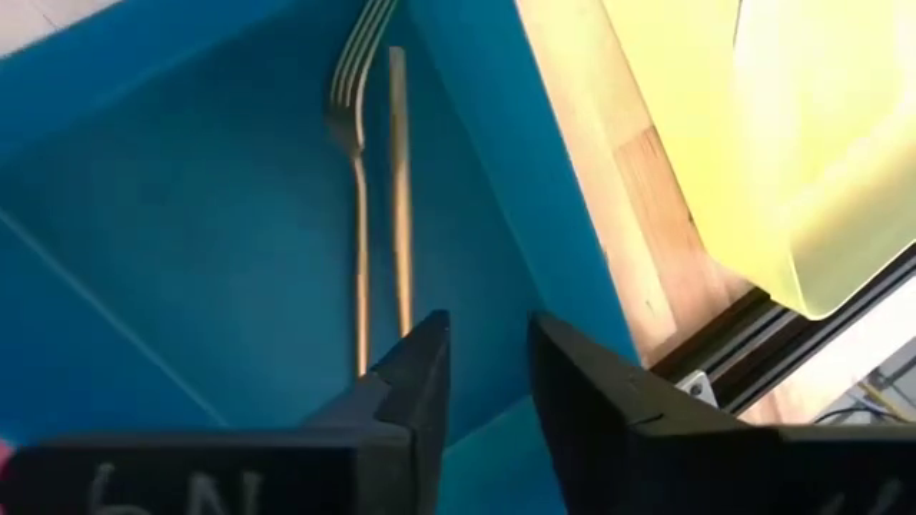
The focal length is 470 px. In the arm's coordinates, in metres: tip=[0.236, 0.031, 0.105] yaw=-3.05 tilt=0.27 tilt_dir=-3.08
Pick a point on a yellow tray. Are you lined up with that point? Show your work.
Yellow tray: at (777, 77)
Going straight down, the gripper lands at: (411, 207)
Error right in the picture ≈ 0.211 m
Error up in the picture ≈ 0.058 m
Picture right, in the arm's axes = (cos(yaw), sin(yaw)) = (cos(-3.05), sin(-3.05)) = (-0.996, -0.091)
Picture up, in the arm's axes = (-sin(yaw), cos(yaw)) = (0.091, -0.996)
Move = error right × picture right + error up × picture up = 0.211 × (-0.996, -0.091) + 0.058 × (0.091, -0.996) = (-0.205, -0.077) m
Goal = tip + move = (0.236, 0.031) + (-0.205, -0.077) = (0.031, -0.046) m
Distance to move = √((-0.205)² + (-0.077)²) = 0.219 m
Lined up (within 0.02 m)? 0.219 ≥ 0.02, so no
